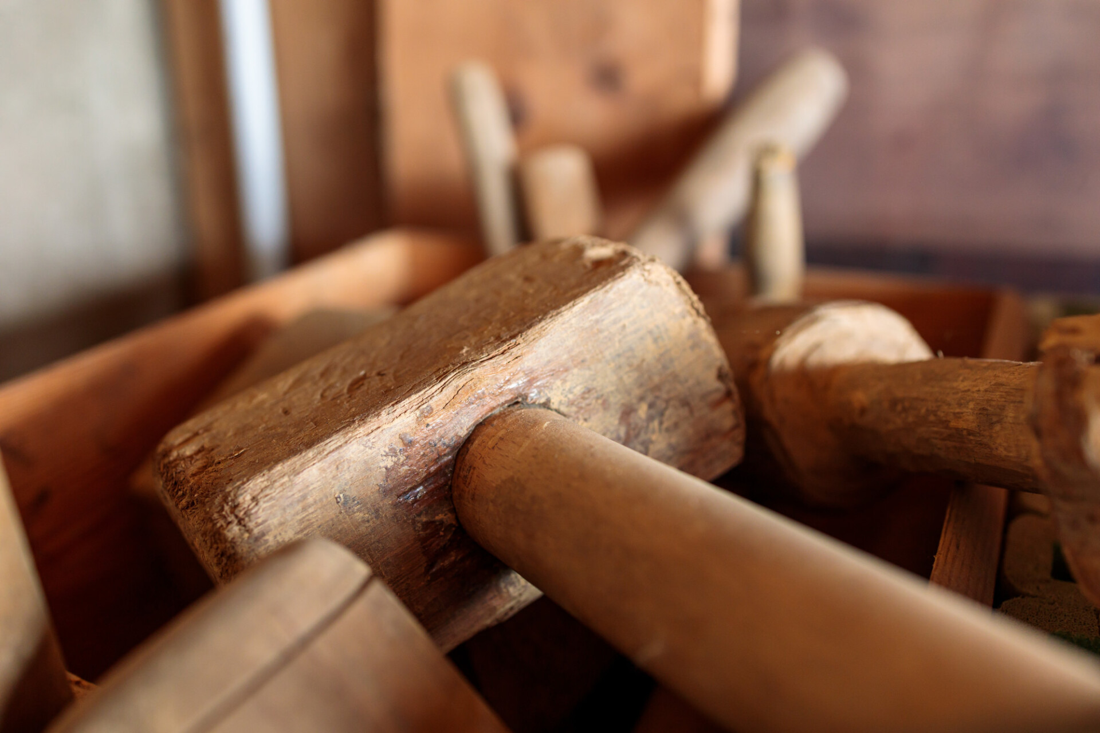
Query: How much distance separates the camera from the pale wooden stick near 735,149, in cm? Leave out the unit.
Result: 44.9
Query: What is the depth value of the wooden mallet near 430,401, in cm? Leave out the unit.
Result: 24.8
